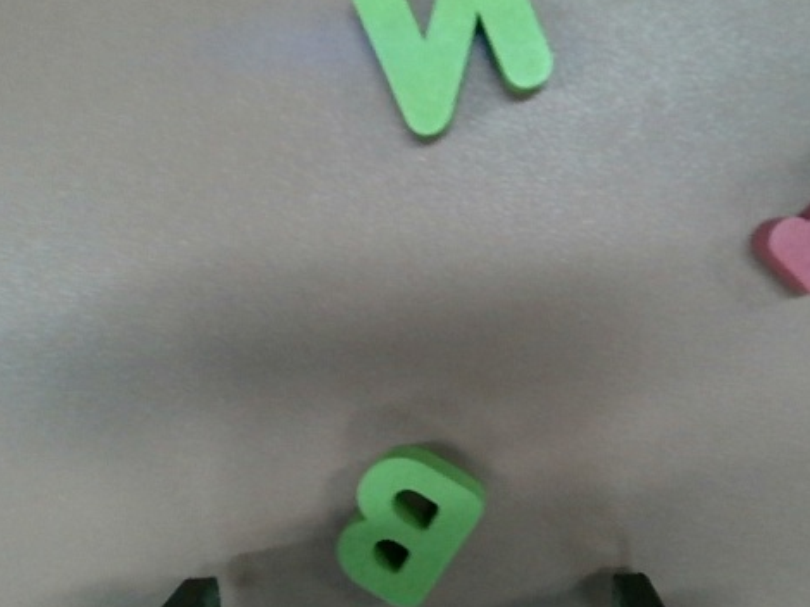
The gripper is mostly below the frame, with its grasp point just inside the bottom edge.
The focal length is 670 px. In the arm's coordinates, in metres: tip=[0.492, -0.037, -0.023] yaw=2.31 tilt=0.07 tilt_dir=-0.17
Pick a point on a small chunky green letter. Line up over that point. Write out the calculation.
Small chunky green letter: pixel (421, 504)
Going straight down, the gripper lands at: (417, 587)
Gap right in the image ≈ 0.002 m
Gap up in the image ≈ 0.028 m
Image right, in the arm's axes = (cos(yaw), sin(yaw)) = (cos(2.31), sin(2.31)) = (-0.674, 0.739)
Image up, in the arm's axes = (-sin(yaw), cos(yaw)) = (-0.739, -0.674)
Move = gap right · image right + gap up · image up = 0.002 · (-0.674, 0.739) + 0.028 · (-0.739, -0.674) = (-0.022, -0.017) m
Target = tip + move = (0.492, -0.037) + (-0.022, -0.017) = (0.470, -0.054) m
Length of the move = √((-0.022)² + (-0.017)²) = 0.028 m
Lined up to begin with (within 0.02 m)? 0.028 ≥ 0.02, so no
